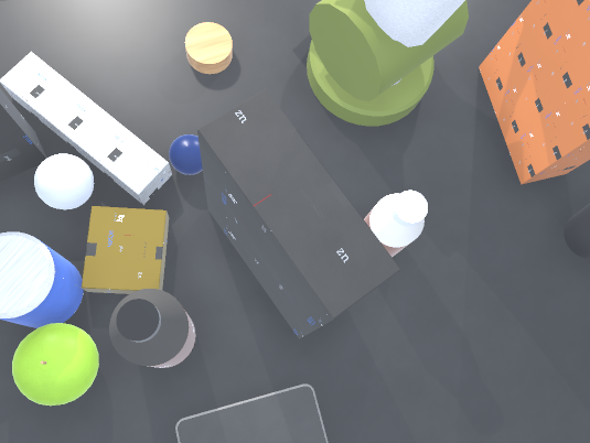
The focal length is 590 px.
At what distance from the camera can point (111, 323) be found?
0.468 meters

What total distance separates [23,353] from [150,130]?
0.874 feet

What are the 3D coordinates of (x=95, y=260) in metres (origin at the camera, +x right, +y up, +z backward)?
(-0.197, -0.039, -0.584)

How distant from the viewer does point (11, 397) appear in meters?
0.572

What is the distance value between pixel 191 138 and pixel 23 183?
0.185 m

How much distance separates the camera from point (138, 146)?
1.997ft

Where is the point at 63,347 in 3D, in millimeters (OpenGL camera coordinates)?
(-206, -112, -526)

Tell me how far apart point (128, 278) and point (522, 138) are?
450 millimetres

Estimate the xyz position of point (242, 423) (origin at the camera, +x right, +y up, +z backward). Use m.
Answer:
(-0.052, -0.198, -0.580)

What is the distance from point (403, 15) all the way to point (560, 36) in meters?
0.165

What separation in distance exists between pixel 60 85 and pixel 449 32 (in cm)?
40.1

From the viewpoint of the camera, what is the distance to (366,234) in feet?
1.395

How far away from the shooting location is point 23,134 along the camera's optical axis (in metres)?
0.564

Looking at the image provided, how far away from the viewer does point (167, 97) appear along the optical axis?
668mm

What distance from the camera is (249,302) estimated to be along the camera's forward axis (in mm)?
619

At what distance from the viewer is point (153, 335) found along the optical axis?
429mm

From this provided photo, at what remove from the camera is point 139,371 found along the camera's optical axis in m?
0.590
